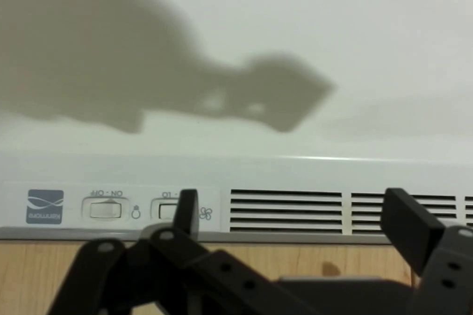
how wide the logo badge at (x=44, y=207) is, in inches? 0.9 inches
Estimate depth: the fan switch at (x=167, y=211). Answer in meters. 0.238 meters
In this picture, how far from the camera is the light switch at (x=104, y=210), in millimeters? 233 millimeters
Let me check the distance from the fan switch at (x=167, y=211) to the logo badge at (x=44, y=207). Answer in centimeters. 8.2 centimeters
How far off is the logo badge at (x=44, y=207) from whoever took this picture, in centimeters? 23.0 centimeters
